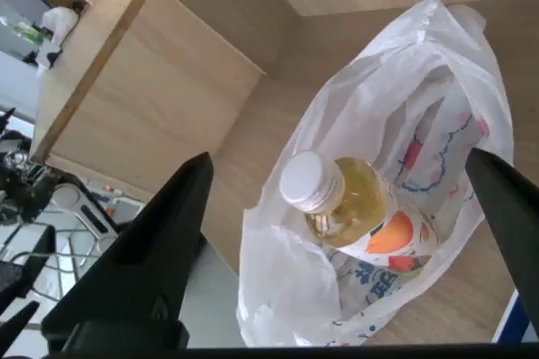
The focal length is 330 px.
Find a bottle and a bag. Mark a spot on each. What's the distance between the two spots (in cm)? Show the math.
Bottle: at (377, 229), depth ≈ 24.2 cm
Bag: at (408, 108), depth ≈ 39.9 cm
Difference across the image ≈ 14.3 cm
Depth difference = 39.9 − 24.2 = 15.7 cm
Straight-line distance = √(difference across the image² + depth difference²) = √(14.3² + 15.7²) = 21.2 cm
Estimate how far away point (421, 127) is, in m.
0.390
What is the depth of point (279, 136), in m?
0.572
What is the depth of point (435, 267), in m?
0.274
